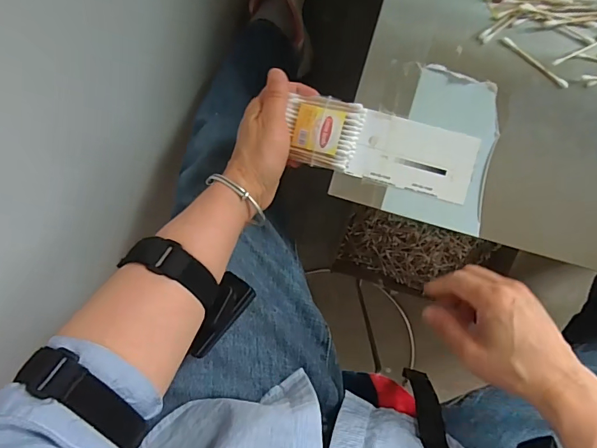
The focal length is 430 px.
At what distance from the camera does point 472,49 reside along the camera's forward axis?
378 millimetres

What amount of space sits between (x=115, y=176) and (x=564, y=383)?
0.594m

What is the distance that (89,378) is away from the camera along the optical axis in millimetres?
271

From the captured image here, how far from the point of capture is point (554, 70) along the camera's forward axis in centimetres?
36.9

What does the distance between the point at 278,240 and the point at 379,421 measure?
0.199 meters

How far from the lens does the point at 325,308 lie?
0.890 meters

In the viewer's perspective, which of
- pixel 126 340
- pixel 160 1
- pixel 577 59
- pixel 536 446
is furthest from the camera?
pixel 160 1

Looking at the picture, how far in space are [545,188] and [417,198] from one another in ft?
0.387

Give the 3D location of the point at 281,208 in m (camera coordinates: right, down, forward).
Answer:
(-0.033, -0.033, 0.894)

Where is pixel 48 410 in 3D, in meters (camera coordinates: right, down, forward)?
(-0.137, 0.103, 0.252)

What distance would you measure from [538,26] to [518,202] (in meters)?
0.158

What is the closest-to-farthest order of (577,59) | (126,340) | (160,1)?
(126,340)
(577,59)
(160,1)

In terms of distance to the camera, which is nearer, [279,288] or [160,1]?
[279,288]

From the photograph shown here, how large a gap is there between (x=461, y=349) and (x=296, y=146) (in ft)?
0.732

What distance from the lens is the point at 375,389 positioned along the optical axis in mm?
461

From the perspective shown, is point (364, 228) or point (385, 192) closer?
point (385, 192)

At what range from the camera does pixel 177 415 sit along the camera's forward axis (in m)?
0.374

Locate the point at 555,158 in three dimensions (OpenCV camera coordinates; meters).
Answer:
(0.237, -0.060, 0.384)

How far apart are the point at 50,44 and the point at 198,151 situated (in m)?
0.362

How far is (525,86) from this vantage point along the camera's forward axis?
0.375 meters

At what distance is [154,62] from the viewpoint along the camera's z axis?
0.803m

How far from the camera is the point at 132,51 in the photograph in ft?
2.542

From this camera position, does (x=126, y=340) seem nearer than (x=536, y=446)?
Yes
